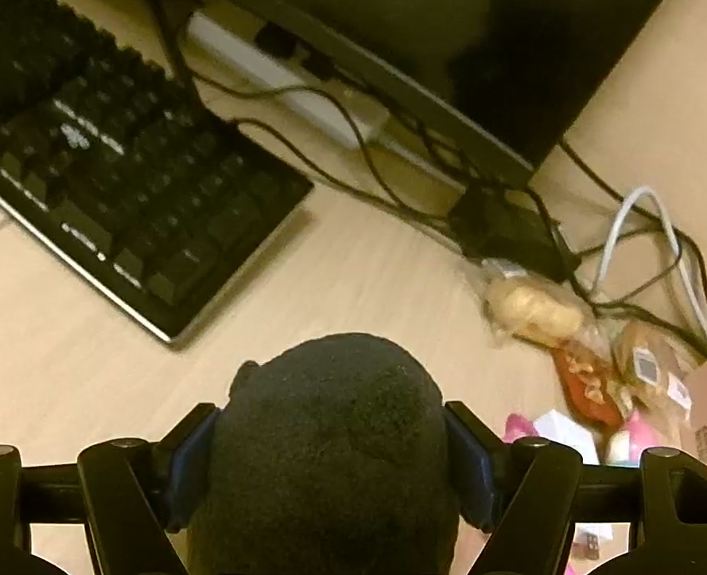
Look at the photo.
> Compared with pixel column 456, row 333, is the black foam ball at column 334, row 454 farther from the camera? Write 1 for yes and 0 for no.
0
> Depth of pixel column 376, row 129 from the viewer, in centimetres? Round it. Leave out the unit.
42
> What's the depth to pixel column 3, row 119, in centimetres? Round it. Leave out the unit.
24
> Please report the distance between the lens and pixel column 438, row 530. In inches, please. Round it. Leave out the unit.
4
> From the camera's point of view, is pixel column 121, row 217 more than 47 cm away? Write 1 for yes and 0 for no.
0
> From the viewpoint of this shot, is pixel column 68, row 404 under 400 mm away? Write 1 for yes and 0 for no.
1
